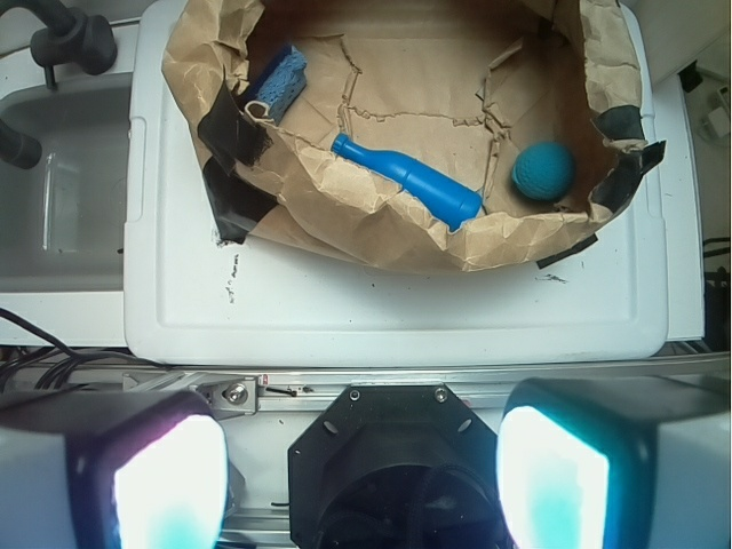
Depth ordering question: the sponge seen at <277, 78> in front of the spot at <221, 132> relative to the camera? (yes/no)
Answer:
No
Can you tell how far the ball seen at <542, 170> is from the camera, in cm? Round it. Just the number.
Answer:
25
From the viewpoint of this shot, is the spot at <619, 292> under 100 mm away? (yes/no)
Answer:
No
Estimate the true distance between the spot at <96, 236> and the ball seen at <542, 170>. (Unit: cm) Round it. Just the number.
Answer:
33
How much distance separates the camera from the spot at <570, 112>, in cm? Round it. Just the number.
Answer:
27
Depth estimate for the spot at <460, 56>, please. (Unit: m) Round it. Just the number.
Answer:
0.28
